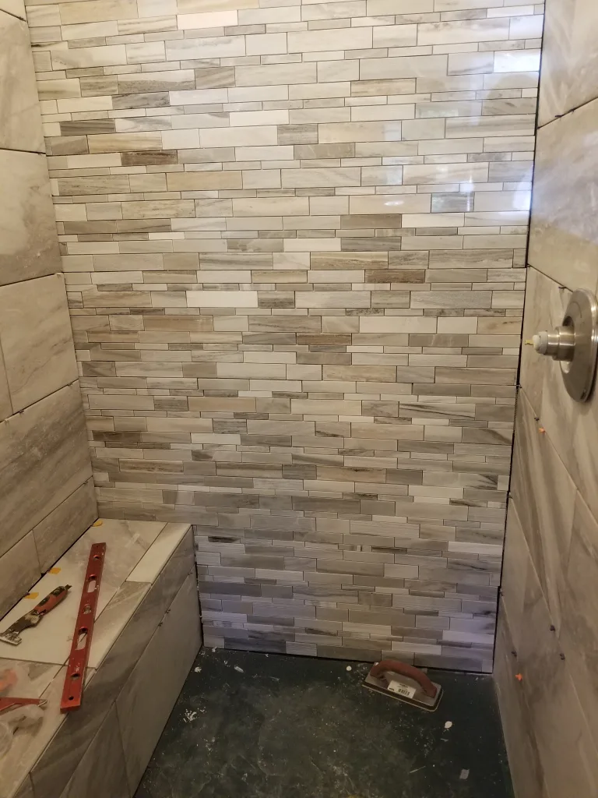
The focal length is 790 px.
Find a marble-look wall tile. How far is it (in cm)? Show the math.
Position in the image: (544, 503)
Edges: (522, 392), (559, 626)
Size in pixels = √((559 − 522)² + (626 − 392)²) = 237 px
Physical size ≈ 53.3 cm
Distance from the camera = focal length × physical size ÷ size in pixels = 790 × 53.3 ÷ 237 = 177.7 cm
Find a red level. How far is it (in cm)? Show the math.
Position in the image: (83, 630)
Edges: (65, 711), (99, 543)
Size in pixels = √((99 − 65)² + (711 − 543)²) = 171 px
Physical size ≈ 41.4 cm
Distance from the camera = focal length × physical size ÷ size in pixels = 790 × 41.4 ÷ 171 = 191.3 cm
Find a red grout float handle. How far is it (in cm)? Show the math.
Position in the image: (404, 672)
Edges: (376, 663), (435, 688)
Size in pixels = √((435 − 376)² + (688 − 663)²) = 64 px
Physical size ≈ 18.6 cm
Distance from the camera = focal length × physical size ÷ size in pixels = 790 × 18.6 ÷ 64 = 229.6 cm
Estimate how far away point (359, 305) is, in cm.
206.9
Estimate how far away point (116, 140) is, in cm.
204.9
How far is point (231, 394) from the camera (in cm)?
220.5
